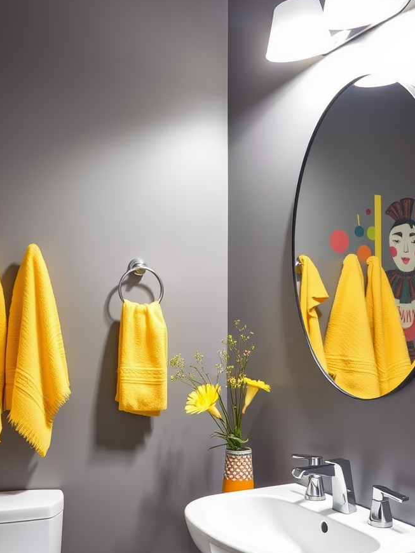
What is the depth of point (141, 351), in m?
2.135
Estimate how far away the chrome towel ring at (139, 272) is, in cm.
218.0
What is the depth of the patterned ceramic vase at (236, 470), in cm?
197.6
